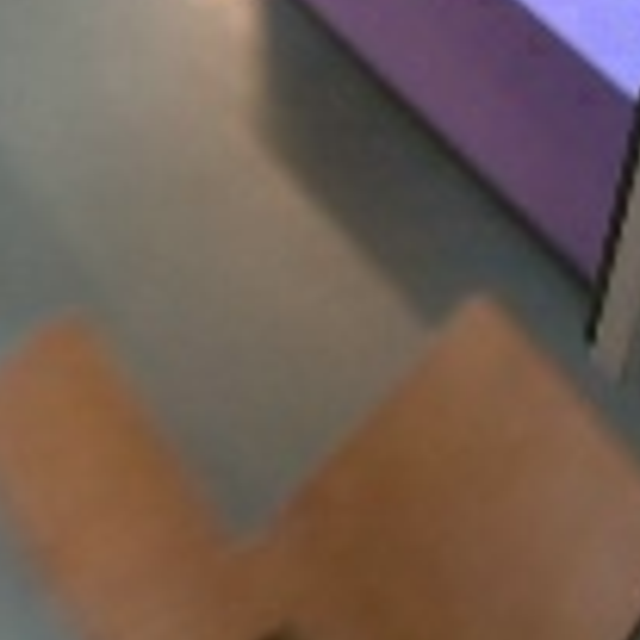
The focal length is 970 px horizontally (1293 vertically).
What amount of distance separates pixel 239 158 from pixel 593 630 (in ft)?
0.459

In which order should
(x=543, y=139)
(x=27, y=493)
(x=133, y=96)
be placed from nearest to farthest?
(x=27, y=493) → (x=543, y=139) → (x=133, y=96)

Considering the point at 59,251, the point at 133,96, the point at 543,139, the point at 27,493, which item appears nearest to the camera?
the point at 27,493

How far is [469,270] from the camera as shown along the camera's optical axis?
0.834 ft

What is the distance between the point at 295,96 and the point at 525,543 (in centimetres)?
13.1

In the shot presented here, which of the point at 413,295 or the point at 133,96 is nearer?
the point at 413,295

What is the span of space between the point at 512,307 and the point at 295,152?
0.228 ft

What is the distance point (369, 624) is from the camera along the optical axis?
0.185 meters

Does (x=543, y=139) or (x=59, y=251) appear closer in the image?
(x=543, y=139)

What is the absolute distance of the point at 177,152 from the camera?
273 millimetres

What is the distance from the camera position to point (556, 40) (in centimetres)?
21.7

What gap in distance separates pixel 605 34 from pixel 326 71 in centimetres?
9.4

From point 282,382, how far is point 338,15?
0.290 feet

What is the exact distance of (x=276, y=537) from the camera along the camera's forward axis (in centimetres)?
19.2

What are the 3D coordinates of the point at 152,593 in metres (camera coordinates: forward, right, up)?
(0.188, -0.032, -0.039)

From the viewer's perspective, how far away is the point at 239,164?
27.0 cm

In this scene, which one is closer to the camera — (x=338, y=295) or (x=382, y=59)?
(x=338, y=295)

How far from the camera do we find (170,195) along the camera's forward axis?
0.874 ft

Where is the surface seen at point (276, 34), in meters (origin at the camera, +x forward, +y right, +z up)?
(0.291, -0.013, 0.064)

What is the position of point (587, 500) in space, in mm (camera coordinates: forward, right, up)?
(194, 54, -27)

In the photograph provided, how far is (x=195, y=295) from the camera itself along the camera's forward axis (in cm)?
25.3

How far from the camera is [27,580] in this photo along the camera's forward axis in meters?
0.222

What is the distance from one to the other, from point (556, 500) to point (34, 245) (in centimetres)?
14.6
